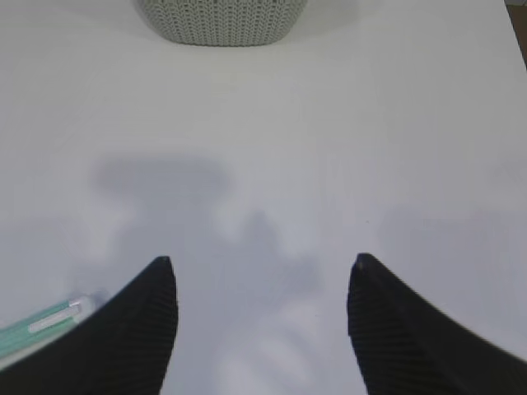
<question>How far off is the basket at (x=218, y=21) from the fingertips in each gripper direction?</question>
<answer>2.8 centimetres to the left, 5.6 centimetres up, 23.5 centimetres forward.</answer>
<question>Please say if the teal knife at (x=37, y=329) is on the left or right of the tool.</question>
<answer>Left.</answer>
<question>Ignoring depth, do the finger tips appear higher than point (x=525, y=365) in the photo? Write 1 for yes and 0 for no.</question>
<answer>1.</answer>
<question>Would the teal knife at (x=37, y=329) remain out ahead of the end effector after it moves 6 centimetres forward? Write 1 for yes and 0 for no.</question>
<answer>1</answer>
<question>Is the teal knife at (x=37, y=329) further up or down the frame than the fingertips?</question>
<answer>Down.</answer>
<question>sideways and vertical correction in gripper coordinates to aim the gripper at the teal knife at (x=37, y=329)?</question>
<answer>13.2 centimetres to the left, 10.7 centimetres down.</answer>
